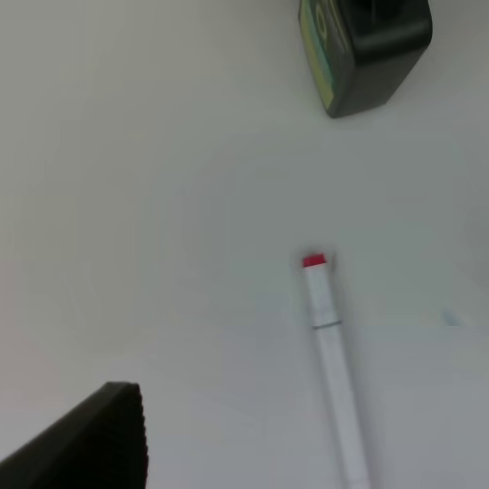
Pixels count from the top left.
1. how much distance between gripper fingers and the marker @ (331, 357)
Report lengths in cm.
21.7
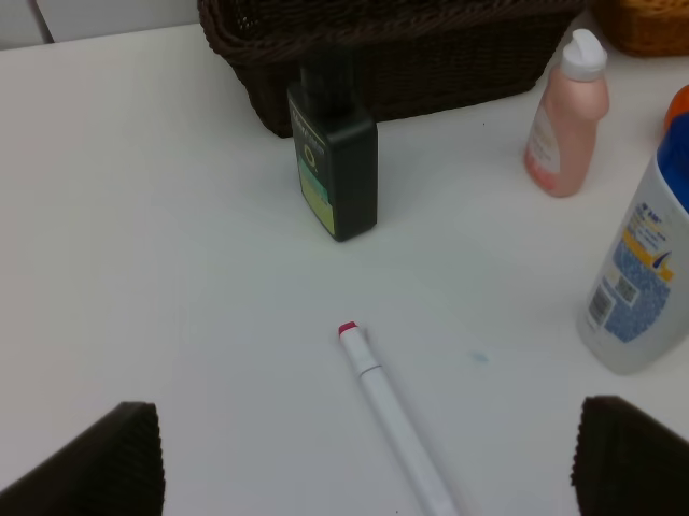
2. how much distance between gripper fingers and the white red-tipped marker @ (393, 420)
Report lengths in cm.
28.1
